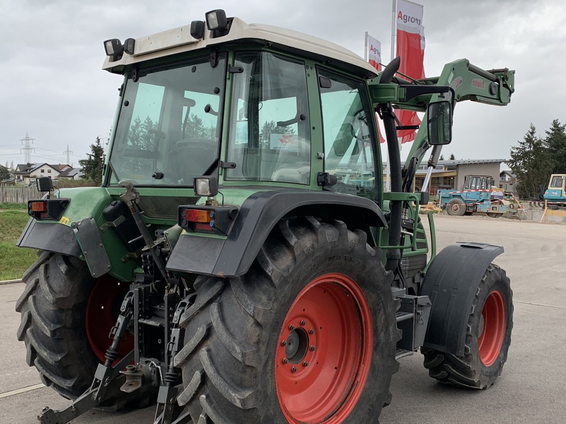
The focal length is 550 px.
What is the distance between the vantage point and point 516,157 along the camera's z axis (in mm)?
51563

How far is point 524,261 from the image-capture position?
13481 millimetres

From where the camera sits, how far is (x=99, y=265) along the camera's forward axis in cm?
326

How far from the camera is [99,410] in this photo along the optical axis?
3853 millimetres

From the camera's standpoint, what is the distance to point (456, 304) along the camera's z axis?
4216 millimetres

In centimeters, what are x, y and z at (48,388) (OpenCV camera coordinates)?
(-188, 142, 438)

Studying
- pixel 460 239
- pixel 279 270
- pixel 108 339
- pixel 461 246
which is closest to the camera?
pixel 279 270

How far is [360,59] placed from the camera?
3766mm

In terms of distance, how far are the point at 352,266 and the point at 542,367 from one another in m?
3.10

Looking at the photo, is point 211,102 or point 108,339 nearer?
point 211,102

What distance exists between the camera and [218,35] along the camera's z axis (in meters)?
3.05

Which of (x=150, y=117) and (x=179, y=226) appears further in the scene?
(x=150, y=117)

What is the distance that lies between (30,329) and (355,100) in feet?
8.68

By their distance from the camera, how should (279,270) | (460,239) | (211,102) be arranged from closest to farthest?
(279,270) < (211,102) < (460,239)

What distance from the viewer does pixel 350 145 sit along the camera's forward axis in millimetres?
3797

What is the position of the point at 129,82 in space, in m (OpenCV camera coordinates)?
(-1.04, -0.88, 3.80)

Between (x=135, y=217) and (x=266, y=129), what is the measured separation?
91 centimetres

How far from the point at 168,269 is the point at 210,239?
0.87ft

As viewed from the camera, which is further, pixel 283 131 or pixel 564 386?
pixel 564 386

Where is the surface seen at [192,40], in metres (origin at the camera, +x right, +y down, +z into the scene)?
(-0.51, -0.96, 3.16)

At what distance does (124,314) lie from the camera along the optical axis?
10.8 ft

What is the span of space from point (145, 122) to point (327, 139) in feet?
3.97

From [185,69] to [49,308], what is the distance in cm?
172
